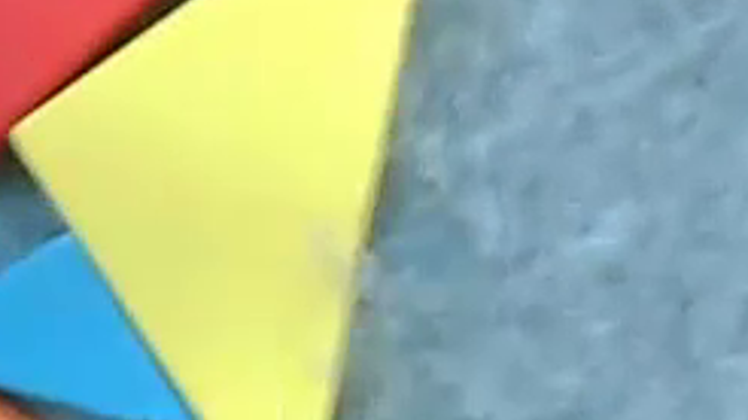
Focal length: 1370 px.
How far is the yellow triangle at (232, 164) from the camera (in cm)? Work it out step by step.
True span: about 4.8 cm
Opposite edges: (21, 123), (376, 192)
Apparent span = sqrt((376 - 21)^2 + (192 - 123)^2) = 362 px
Depth = focal length * true span / apparent span = 1370 * 4.8 / 362 = 18.2 cm
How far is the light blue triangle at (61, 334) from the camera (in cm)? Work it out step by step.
True span: about 2.2 cm
Opposite edges: (43, 403), (84, 250)
Apparent span = sqrt((84 - 43)^2 + (403 - 250)^2) = 158 px
Depth = focal length * true span / apparent span = 1370 * 2.2 / 158 = 19.1 cm
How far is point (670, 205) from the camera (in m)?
0.177
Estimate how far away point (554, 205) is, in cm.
17.9
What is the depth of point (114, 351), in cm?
18.6
